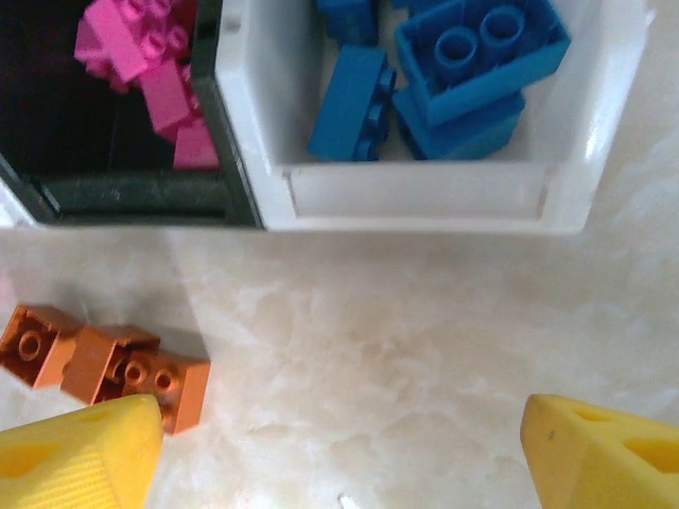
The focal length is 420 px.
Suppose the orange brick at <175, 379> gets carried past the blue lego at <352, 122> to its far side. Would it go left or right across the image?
right
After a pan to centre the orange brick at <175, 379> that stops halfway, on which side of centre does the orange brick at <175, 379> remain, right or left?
left
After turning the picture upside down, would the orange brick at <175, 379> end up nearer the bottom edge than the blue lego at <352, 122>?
no
